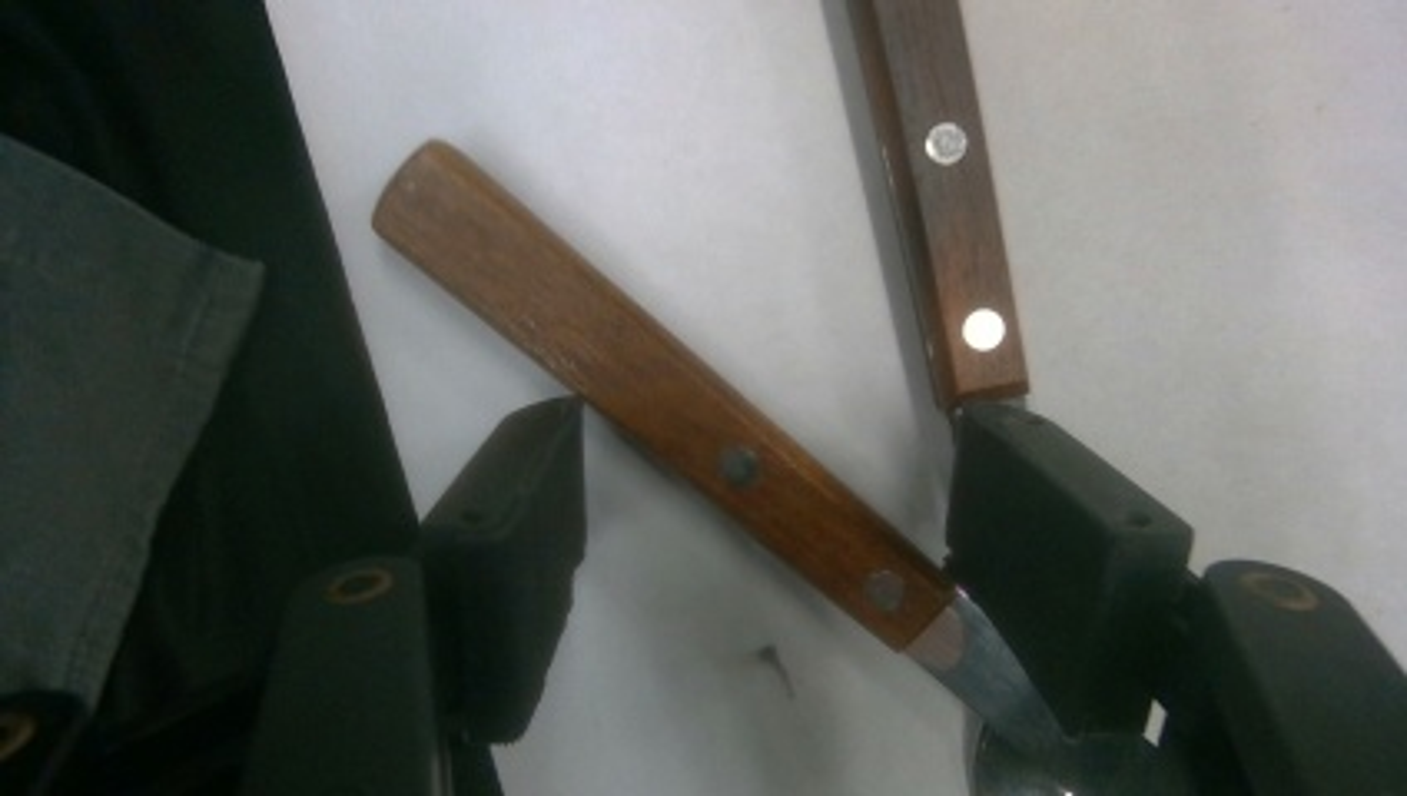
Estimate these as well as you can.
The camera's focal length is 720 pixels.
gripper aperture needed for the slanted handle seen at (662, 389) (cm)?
1.5 centimeters
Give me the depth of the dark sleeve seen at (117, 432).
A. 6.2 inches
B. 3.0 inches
A
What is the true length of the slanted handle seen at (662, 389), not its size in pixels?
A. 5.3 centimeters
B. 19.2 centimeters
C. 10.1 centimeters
C
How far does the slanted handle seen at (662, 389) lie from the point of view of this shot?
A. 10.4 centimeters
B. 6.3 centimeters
A
